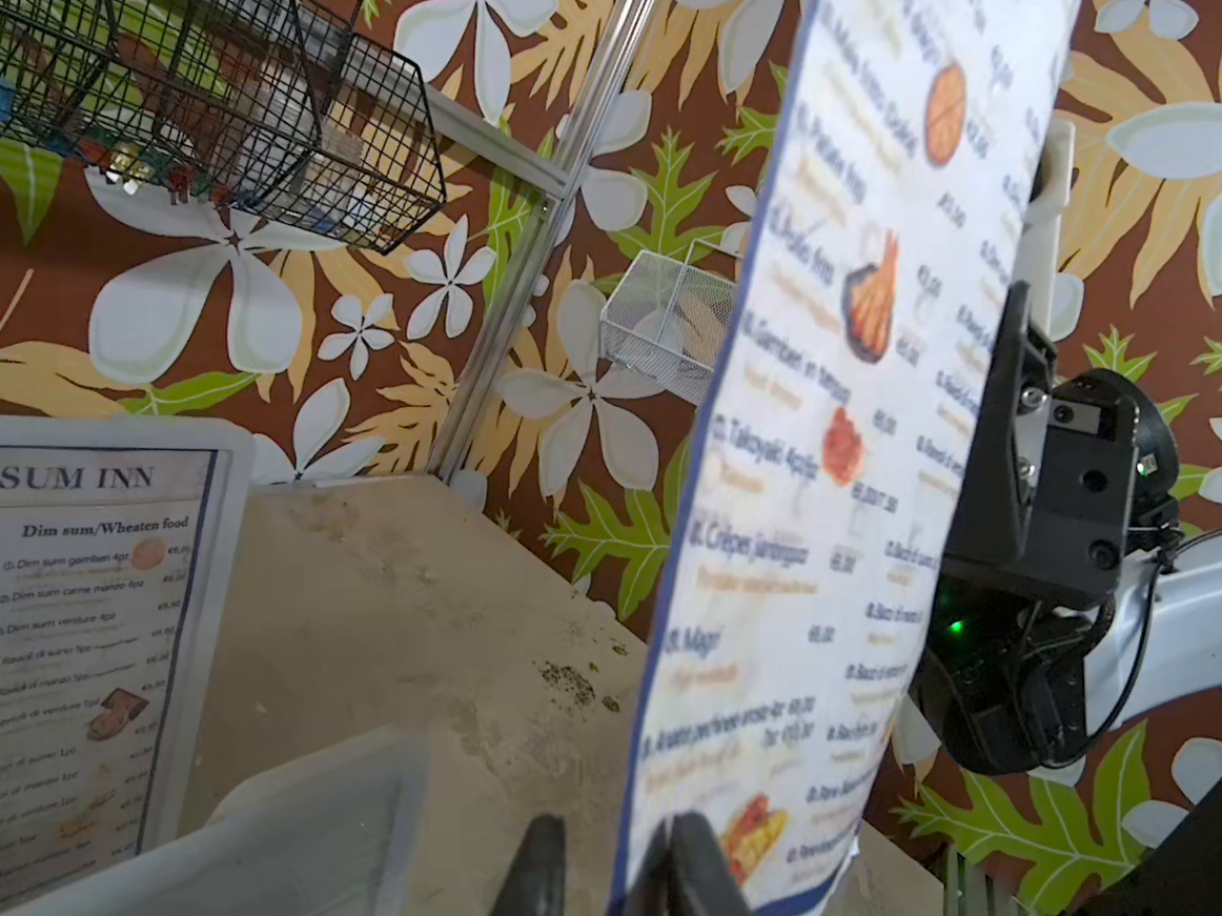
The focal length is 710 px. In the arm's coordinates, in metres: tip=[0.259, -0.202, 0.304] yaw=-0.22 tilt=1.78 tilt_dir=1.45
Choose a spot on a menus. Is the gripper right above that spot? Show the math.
Menus: pixel (843, 408)
Where the gripper would land: (626, 846)
Error right in the image: about 0.006 m
Error up in the image: about 0.019 m
Image right, in the arm's axes = (cos(yaw), sin(yaw)) = (cos(-0.22), sin(-0.22)) = (0.976, -0.218)
Image up, in the arm's axes = (-sin(yaw), cos(yaw)) = (0.218, 0.976)
Move = error right * image right + error up * image up = 0.006 * (0.976, -0.218) + 0.019 * (0.218, 0.976) = (0.010, 0.017) m
Target = tip + move = (0.259, -0.202) + (0.010, 0.017) = (0.269, -0.185) m
Distance to move = sqrt(0.010^2 + 0.017^2) = 0.01972 m
Lined up (within 0.02 m)? 0.01972 < 0.02, so yes
